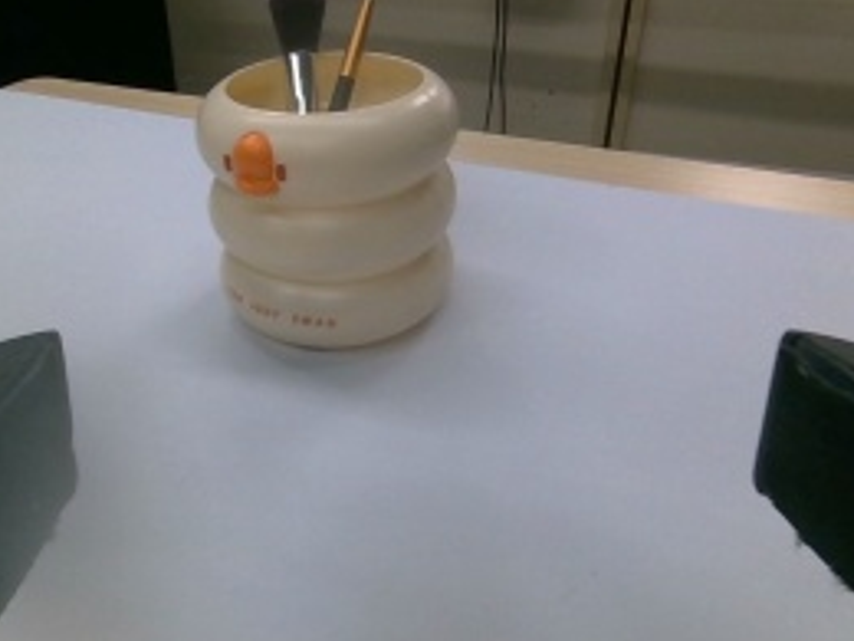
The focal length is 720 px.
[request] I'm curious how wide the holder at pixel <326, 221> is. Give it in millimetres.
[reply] 95
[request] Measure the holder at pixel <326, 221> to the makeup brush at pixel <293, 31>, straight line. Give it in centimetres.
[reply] 9.2
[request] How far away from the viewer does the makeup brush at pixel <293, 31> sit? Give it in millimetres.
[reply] 294
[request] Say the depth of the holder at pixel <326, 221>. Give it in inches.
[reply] 10.2
